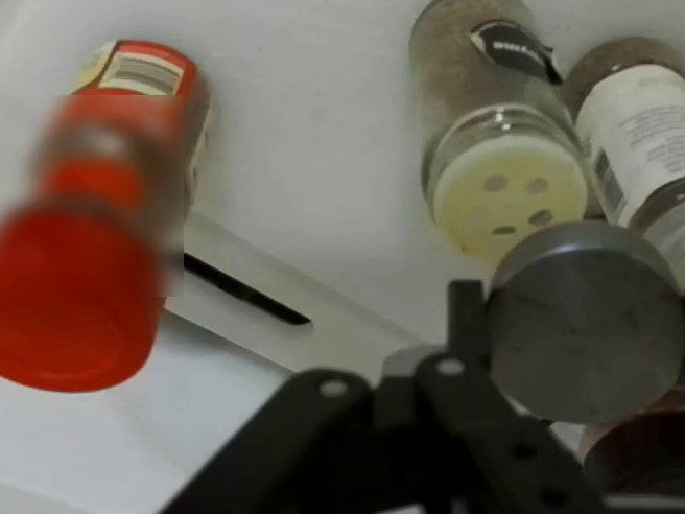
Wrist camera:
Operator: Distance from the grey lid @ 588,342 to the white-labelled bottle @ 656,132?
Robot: 8.3 cm
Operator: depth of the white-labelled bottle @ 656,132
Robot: 20.6 cm
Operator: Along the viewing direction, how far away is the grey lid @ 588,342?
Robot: 15.4 cm
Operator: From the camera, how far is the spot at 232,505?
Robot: 9.5 cm
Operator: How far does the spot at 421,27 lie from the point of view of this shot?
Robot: 23.6 cm
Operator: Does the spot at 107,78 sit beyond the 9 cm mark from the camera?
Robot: Yes
